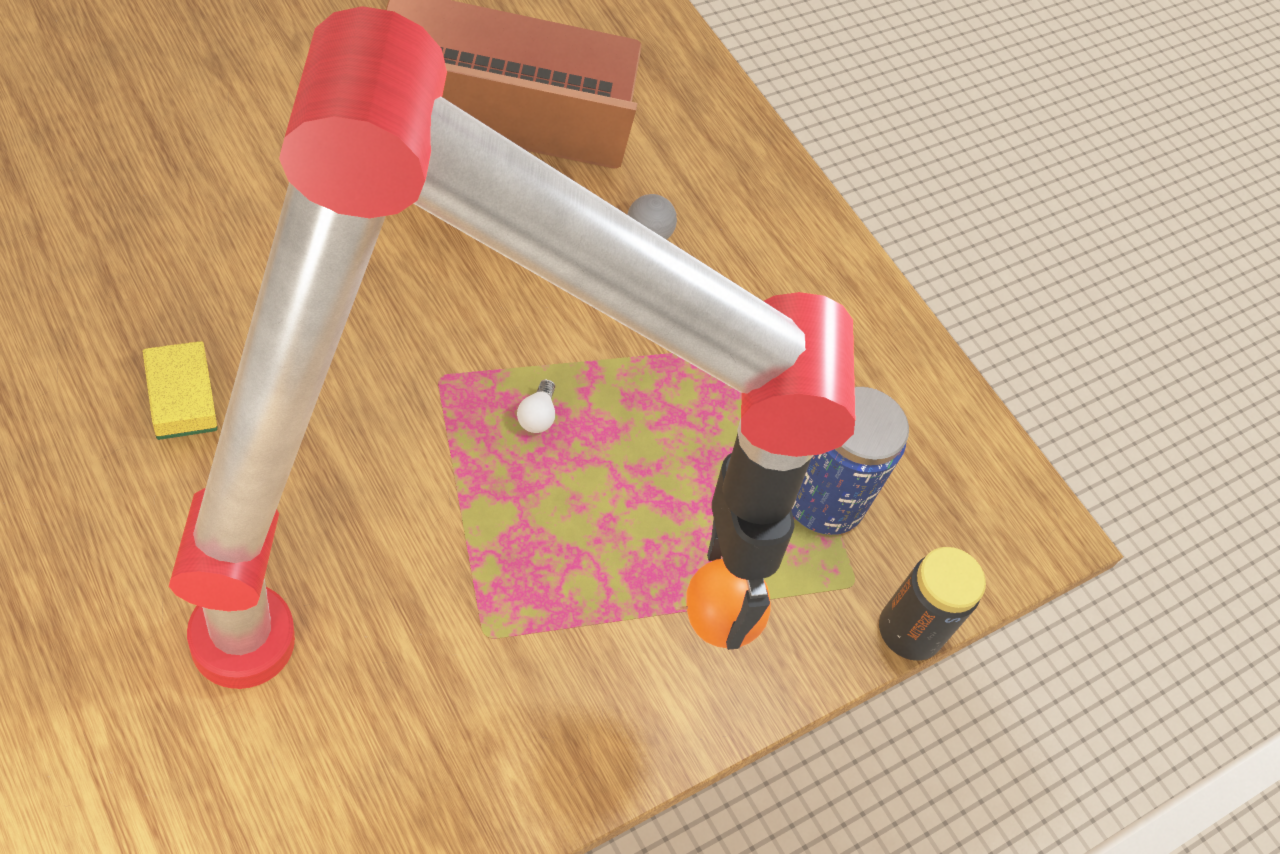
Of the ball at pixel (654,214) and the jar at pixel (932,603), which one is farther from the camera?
the ball

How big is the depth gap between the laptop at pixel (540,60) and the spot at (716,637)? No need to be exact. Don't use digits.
fifty-nine centimetres

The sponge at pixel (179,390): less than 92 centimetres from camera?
no

